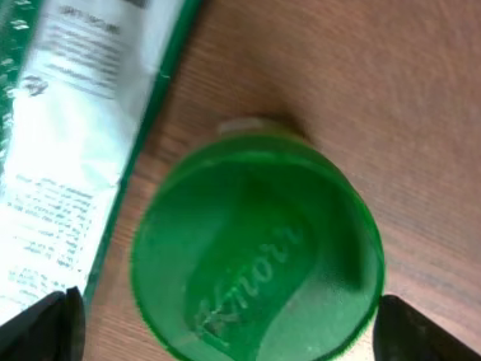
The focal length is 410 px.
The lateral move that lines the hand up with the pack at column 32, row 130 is 3.0 in left.
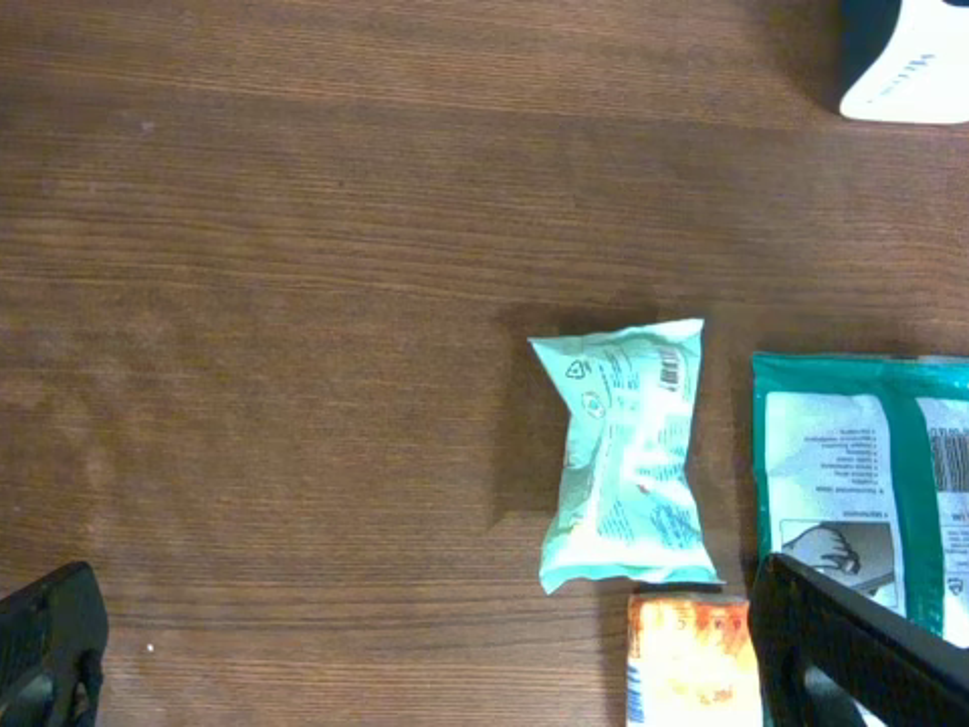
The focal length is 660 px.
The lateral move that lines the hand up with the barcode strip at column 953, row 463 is 10.2 in right.
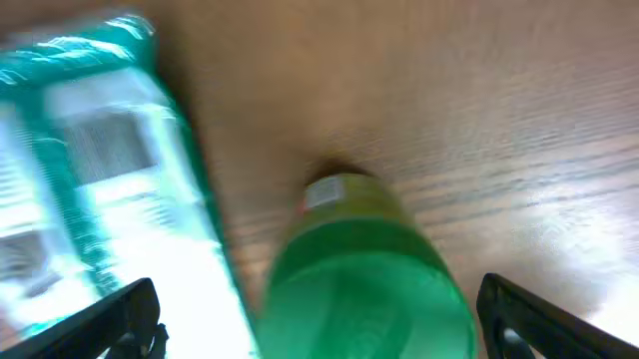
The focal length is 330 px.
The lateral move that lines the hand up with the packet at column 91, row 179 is 4.3 in left.
